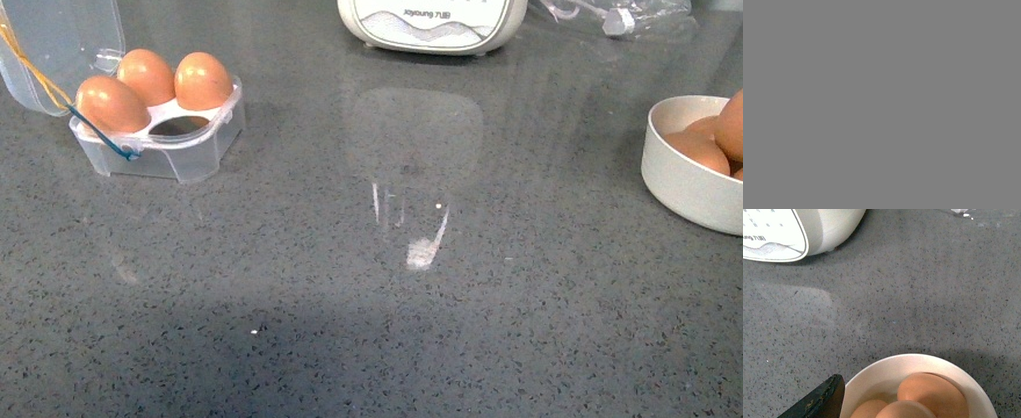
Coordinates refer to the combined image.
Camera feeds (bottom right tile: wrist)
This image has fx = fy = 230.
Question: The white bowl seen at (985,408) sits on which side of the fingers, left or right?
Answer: Right

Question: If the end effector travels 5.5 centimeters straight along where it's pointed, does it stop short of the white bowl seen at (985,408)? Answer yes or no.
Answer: No

